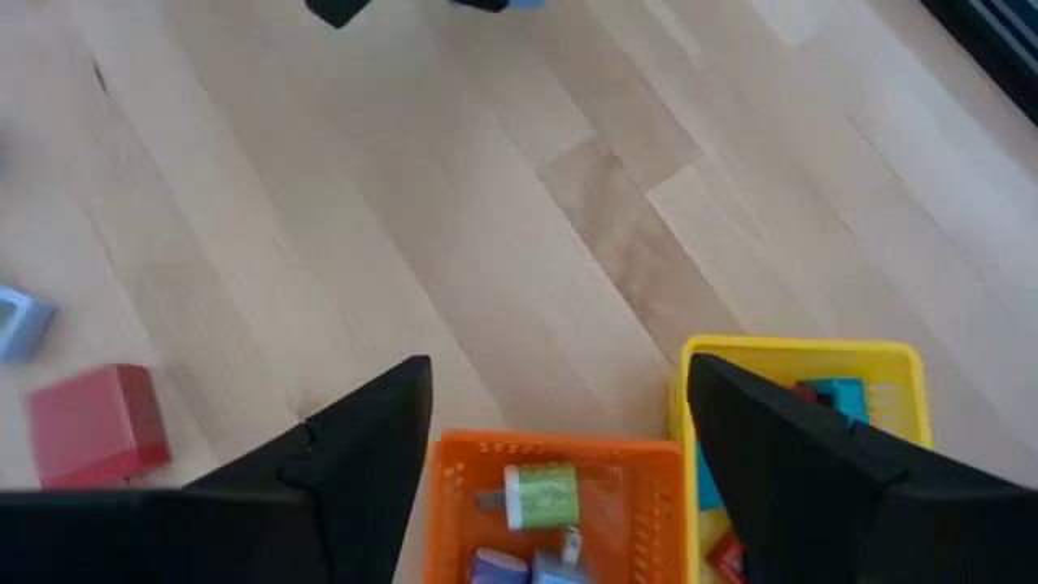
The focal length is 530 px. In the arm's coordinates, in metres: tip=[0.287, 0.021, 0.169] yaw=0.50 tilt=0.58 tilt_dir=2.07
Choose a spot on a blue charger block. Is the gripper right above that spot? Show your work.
Blue charger block: at (26, 313)
Spot straight below the gripper: (534, 398)
Gap right in the picture ≈ -0.271 m
Gap up in the picture ≈ 0.041 m
Picture right, in the arm's axes = (cos(yaw), sin(yaw)) = (cos(0.50), sin(0.50)) = (0.878, 0.479)
Picture up, in the arm's axes = (-sin(yaw), cos(yaw)) = (-0.479, 0.878)
Move = gap right × picture right + gap up × picture up = -0.271 × (0.878, 0.479) + 0.041 × (-0.479, 0.878) = (-0.258, -0.094) m
New position = tip + move = (0.287, 0.021) + (-0.258, -0.094) = (0.029, -0.073) m
Length of the move = √((-0.258)² + (-0.094)²) = 0.275 m
Lined up (within 0.02 m)? 0.275 ≥ 0.02, so no
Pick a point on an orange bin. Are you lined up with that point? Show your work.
Orange bin: at (643, 487)
Spot straight below the gripper: (534, 398)
Gap right in the picture ≈ 0.054 m
Gap up in the picture ≈ -0.044 m
Picture right, in the arm's axes = (cos(yaw), sin(yaw)) = (cos(0.50), sin(0.50)) = (0.878, 0.479)
Picture up, in the arm's axes = (-sin(yaw), cos(yaw)) = (-0.479, 0.878)
Move = gap right × picture right + gap up × picture up = 0.054 × (0.878, 0.479) + (-0.044) × (-0.479, 0.878) = (0.068, -0.013) m
New position = tip + move = (0.287, 0.021) + (0.068, -0.013) = (0.355, 0.008) m
Length of the move = √(0.068² + (-0.013)²) = 0.069 m
Lined up (within 0.02 m)? 0.069 ≥ 0.02, so no
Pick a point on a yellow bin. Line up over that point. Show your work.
Yellow bin: at (784, 359)
Spot straight below the gripper: (534, 398)
Gap right in the picture ≈ 0.118 m
Gap up in the picture ≈ 0.018 m
Picture right, in the arm's axes = (cos(yaw), sin(yaw)) = (cos(0.50), sin(0.50)) = (0.878, 0.479)
Picture up, in the arm's axes = (-sin(yaw), cos(yaw)) = (-0.479, 0.878)
Move = gap right × picture right + gap up × picture up = 0.118 × (0.878, 0.479) + 0.018 × (-0.479, 0.878) = (0.095, 0.072) m
New position = tip + move = (0.287, 0.021) + (0.095, 0.072) = (0.382, 0.093) m
Length of the move = √(0.095² + 0.072²) = 0.119 m
Lined up to begin with (within 0.02 m)? 0.119 ≥ 0.02, so no
